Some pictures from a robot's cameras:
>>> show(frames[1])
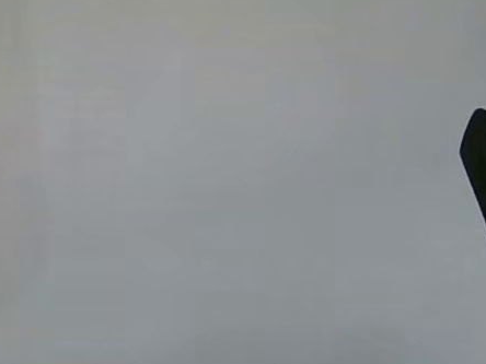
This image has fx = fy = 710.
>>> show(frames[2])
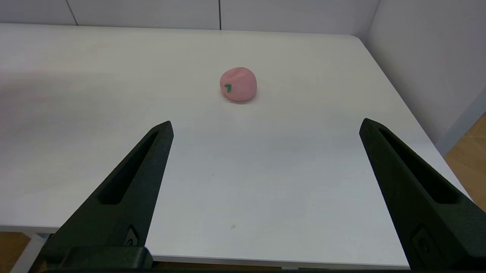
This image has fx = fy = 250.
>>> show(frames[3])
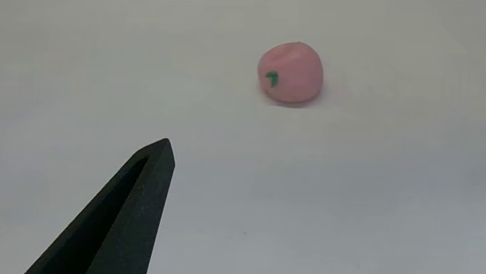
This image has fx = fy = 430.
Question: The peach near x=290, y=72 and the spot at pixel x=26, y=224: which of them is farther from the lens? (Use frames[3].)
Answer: The peach near x=290, y=72.

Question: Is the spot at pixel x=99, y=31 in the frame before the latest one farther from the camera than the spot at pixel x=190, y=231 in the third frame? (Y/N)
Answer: Y.

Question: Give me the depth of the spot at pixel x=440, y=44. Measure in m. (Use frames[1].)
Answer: 0.367 m.

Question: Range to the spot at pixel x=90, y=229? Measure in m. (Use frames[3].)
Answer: 0.091 m.

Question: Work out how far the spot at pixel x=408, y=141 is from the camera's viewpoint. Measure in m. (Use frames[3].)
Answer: 0.370 m.

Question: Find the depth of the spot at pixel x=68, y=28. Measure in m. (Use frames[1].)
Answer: 0.355 m.

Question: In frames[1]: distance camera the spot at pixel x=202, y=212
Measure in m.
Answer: 0.352 m.

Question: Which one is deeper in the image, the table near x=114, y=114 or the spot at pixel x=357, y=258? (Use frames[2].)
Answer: The table near x=114, y=114.

